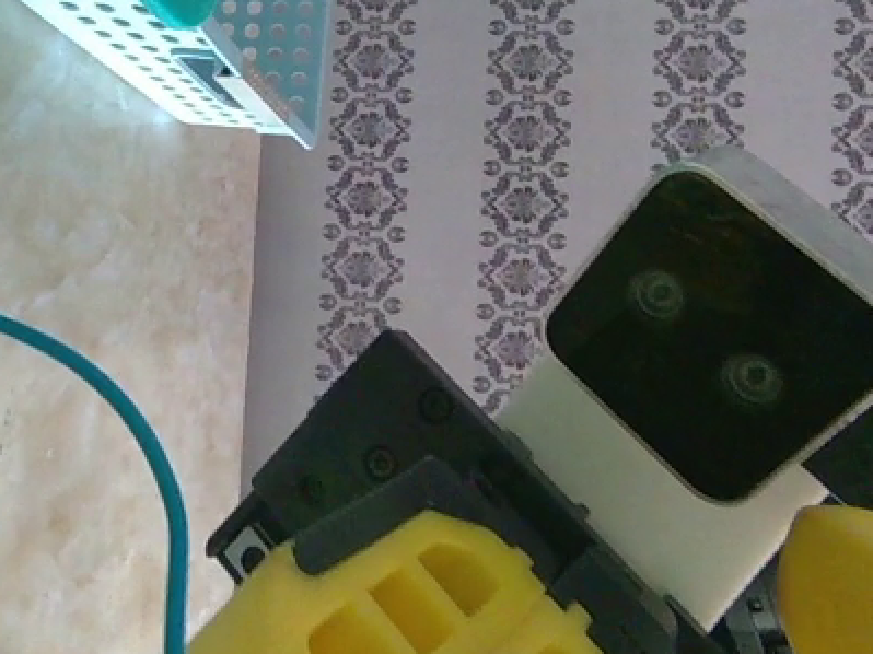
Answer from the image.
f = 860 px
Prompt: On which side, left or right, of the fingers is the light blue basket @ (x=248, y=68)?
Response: left

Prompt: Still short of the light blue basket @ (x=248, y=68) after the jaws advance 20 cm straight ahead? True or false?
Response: true

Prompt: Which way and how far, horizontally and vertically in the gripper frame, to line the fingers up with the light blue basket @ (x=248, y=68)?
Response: left: 4.4 cm, down: 2.9 cm

